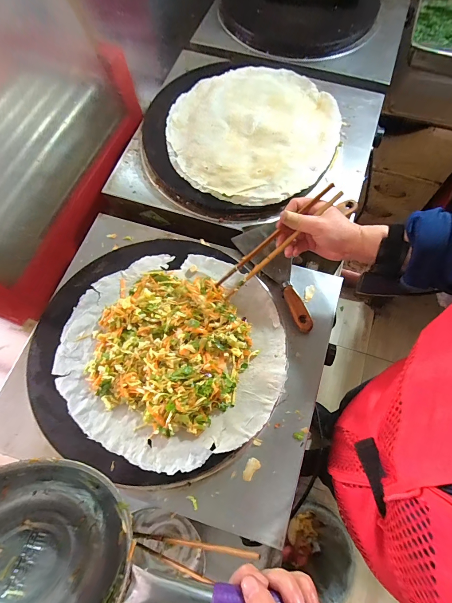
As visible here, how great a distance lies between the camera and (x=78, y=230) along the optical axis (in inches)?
28.09

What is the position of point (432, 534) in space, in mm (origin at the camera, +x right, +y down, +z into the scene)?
(141, 159, 177)

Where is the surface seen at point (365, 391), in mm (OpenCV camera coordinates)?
(215, 140, 425)

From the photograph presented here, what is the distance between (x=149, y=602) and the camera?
0.23 metres

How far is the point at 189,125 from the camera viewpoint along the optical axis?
621 mm

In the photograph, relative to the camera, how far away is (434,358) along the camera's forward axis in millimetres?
247

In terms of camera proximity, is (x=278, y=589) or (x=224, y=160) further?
(x=224, y=160)

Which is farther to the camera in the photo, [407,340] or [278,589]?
[407,340]

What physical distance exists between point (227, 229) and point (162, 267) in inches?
5.86

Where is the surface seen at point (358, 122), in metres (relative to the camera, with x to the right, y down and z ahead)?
(0.289, -0.385, 0.645)

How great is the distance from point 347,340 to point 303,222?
1.01 m

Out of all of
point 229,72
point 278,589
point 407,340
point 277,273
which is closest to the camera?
point 278,589

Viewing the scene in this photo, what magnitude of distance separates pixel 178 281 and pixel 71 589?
39.6 cm

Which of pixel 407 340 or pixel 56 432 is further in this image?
pixel 407 340

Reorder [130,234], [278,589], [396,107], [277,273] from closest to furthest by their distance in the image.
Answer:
[278,589] < [277,273] < [130,234] < [396,107]

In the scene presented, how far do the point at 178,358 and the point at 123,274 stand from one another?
18.4cm

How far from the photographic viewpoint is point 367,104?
2.154ft

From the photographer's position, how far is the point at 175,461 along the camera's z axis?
40.4 centimetres

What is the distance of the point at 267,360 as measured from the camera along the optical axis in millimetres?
446

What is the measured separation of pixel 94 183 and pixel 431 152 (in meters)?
0.94

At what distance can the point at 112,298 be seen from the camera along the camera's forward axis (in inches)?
20.20

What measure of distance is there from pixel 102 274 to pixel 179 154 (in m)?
0.27

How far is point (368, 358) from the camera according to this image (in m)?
1.23
